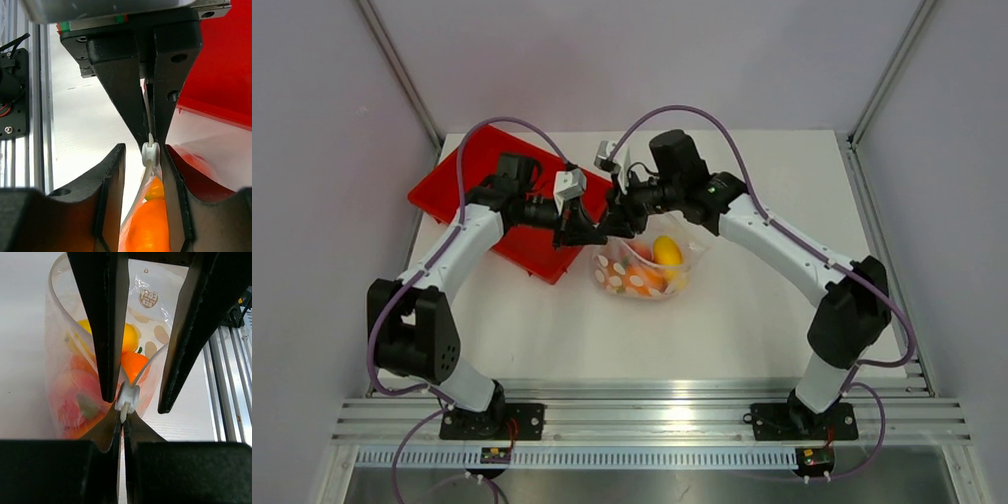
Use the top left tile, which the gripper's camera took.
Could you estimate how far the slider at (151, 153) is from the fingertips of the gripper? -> 11 mm in a straight line.
